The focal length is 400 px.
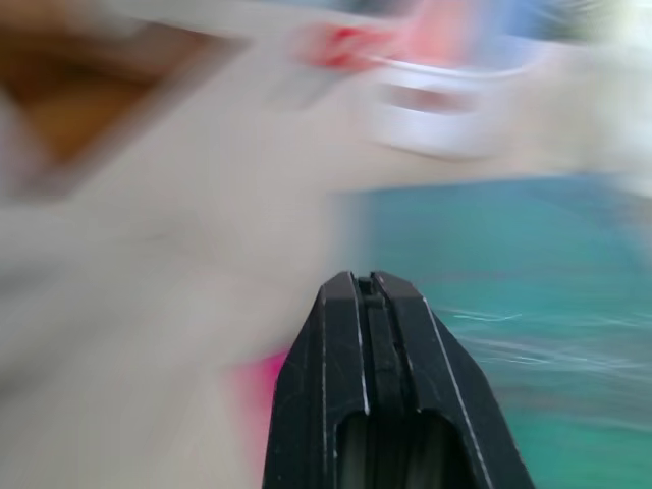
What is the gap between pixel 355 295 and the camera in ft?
0.25

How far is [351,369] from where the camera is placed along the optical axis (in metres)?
0.06

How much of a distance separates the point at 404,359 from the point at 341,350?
0.01m

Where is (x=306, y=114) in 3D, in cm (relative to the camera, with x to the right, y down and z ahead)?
(-1.5, -12.5, 38.6)

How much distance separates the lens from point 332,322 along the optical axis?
69 mm

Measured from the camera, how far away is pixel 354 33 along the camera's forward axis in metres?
0.46

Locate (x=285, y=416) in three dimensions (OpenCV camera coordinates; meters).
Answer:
(-0.005, 0.025, 0.057)

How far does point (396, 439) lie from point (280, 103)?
386mm

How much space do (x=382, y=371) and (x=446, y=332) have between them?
0.57 inches

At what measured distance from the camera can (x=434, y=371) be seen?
6.1cm

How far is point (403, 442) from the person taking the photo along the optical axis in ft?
0.19

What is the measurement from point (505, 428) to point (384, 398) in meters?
0.02

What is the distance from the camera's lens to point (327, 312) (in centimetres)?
7.1

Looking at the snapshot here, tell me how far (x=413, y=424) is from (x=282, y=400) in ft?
0.06

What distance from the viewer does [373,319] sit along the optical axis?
71 mm

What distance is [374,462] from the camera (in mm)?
60

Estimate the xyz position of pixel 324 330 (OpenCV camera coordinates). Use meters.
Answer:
(0.000, 0.015, 0.068)
